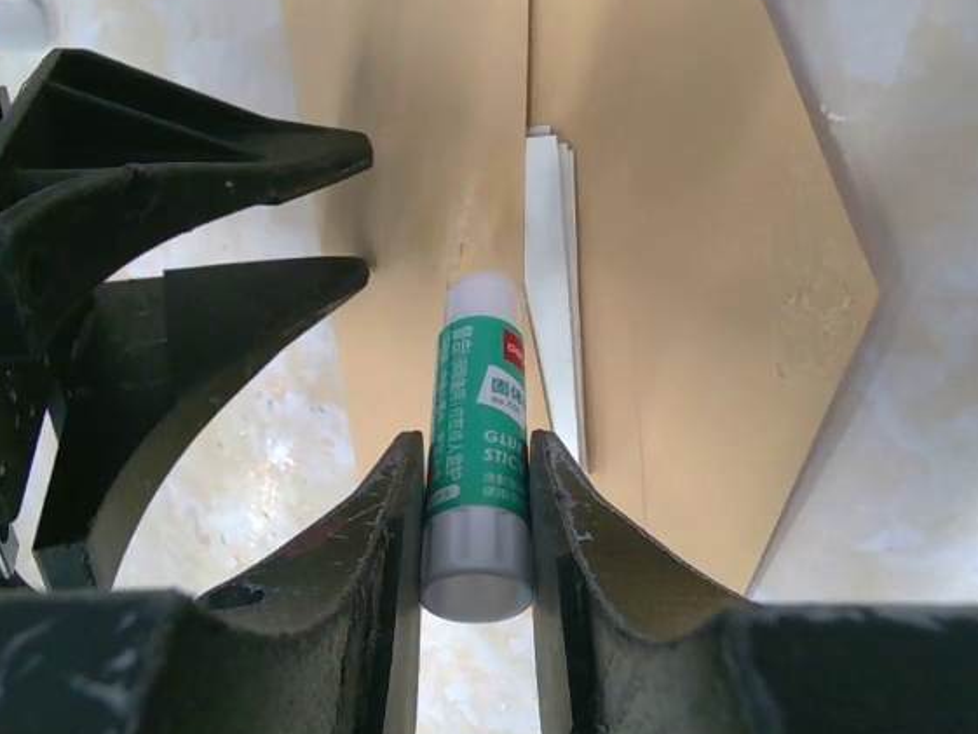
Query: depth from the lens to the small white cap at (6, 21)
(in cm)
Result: Approximately 29.2 centimetres
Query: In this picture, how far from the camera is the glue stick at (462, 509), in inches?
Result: Approximately 3.9 inches
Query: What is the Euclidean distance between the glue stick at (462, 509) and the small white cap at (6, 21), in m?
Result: Approximately 0.307 metres
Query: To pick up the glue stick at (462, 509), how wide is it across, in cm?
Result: Approximately 1.7 centimetres
